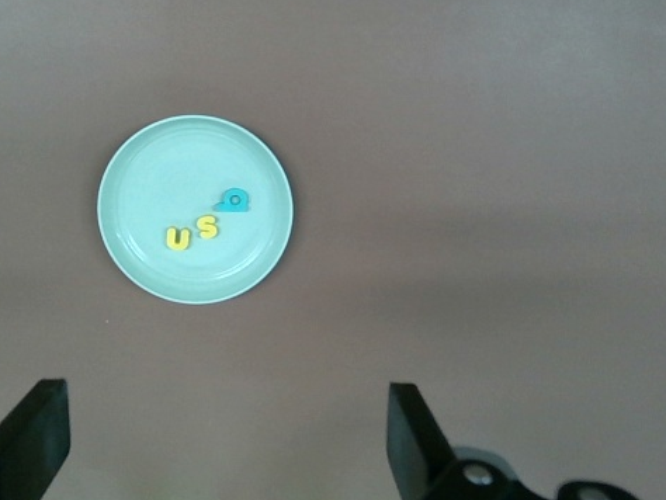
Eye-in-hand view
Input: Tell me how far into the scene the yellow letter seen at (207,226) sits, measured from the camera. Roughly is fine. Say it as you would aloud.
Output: fifty-seven centimetres
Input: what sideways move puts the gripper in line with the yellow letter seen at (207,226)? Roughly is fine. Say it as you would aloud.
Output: five centimetres to the left
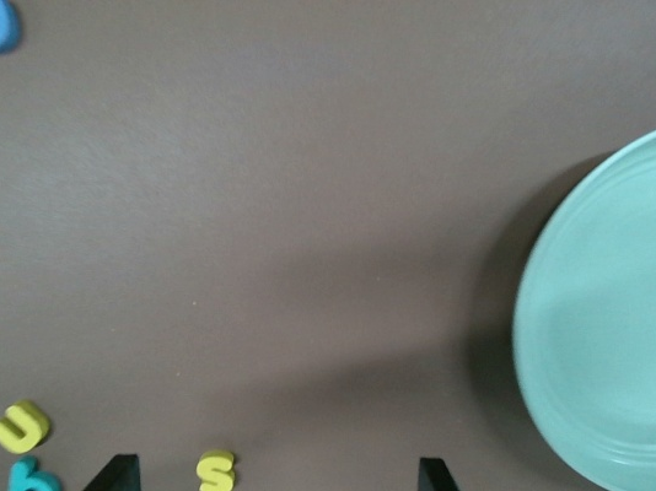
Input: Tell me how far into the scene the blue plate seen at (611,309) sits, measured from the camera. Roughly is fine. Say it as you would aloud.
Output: twenty-five centimetres
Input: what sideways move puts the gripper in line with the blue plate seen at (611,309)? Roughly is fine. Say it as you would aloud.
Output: seventeen centimetres to the right
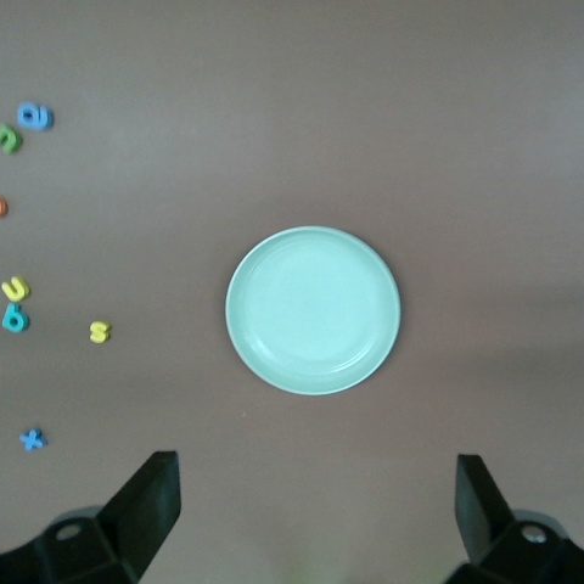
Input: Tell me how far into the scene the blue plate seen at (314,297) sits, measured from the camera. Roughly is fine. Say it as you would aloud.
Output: fifty-six centimetres
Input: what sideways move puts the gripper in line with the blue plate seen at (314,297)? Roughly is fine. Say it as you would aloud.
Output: three centimetres to the left
